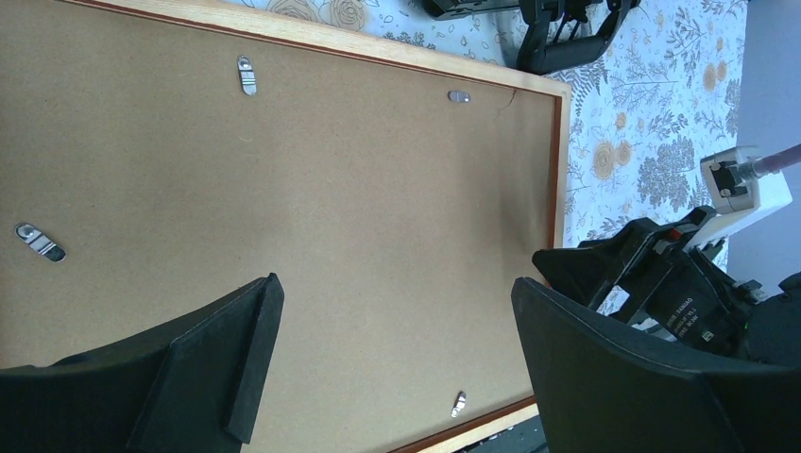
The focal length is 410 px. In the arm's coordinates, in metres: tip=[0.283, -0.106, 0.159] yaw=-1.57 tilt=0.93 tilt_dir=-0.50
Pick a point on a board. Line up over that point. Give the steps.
Board: pixel (351, 184)
Where the gripper would land: (284, 243)
Offset right in the image ≈ 0.050 m
Offset up in the image ≈ 0.039 m
Image right, in the arm's axes = (cos(yaw), sin(yaw)) = (cos(-1.57), sin(-1.57)) = (0.001, -1.000)
Image up, in the arm's axes = (-sin(yaw), cos(yaw)) = (1.000, 0.001)
Move = offset right × image right + offset up × image up = 0.050 × (0.001, -1.000) + 0.039 × (1.000, 0.001) = (0.039, -0.050) m
New position = tip + move = (0.283, -0.106) + (0.039, -0.050) = (0.322, -0.156) m
Distance to move = √(0.039² + (-0.050)²) = 0.063 m
Lined up already (within 0.02 m)? 0.063 ≥ 0.02, so no
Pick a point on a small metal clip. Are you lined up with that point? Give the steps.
Small metal clip: pixel (243, 63)
Where the gripper would land: (284, 243)
Offset right in the image ≈ -0.023 m
Offset up in the image ≈ 0.110 m
Image right, in the arm's axes = (cos(yaw), sin(yaw)) = (cos(-1.57), sin(-1.57)) = (0.001, -1.000)
Image up, in the arm's axes = (-sin(yaw), cos(yaw)) = (1.000, 0.001)
Move = offset right × image right + offset up × image up = -0.023 × (0.001, -1.000) + 0.110 × (1.000, 0.001) = (0.110, 0.023) m
New position = tip + move = (0.283, -0.106) + (0.110, 0.023) = (0.393, -0.083) m
Distance to move = √(0.110² + 0.023²) = 0.112 m
Lined up (within 0.02 m)? 0.112 ≥ 0.02, so no
